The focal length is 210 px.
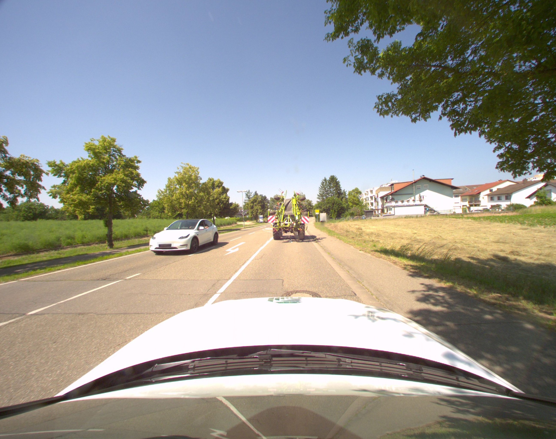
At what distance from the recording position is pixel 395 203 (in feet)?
154

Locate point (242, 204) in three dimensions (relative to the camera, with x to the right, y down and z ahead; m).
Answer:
(-6.62, -2.32, 35.36)

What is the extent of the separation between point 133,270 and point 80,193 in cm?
1210

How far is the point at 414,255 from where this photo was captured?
8348 millimetres

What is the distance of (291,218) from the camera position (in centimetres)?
1500

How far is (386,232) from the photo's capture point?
2311 cm

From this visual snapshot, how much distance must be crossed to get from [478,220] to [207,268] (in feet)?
131

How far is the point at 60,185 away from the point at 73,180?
144 cm

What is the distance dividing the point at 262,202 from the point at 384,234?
181 feet

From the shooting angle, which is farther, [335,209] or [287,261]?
[335,209]

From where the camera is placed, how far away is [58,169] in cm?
1429

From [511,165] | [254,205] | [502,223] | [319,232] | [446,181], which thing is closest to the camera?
[511,165]

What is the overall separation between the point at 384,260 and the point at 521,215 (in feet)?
151

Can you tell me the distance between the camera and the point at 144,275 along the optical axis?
5948mm

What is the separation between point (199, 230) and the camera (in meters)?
10.9

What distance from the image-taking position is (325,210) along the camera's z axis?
177 feet

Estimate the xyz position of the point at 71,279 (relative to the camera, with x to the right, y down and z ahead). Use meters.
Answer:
(-5.76, 1.66, 5.70)

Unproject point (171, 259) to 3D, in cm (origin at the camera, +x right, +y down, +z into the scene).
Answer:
(-444, 162, 836)

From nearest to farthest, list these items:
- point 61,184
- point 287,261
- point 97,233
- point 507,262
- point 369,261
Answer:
point 369,261
point 287,261
point 507,262
point 61,184
point 97,233

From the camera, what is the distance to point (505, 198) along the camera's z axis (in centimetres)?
6349

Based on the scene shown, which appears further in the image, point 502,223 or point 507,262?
point 502,223

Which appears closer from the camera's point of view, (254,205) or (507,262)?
(507,262)

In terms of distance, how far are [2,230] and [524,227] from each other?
59.5 metres
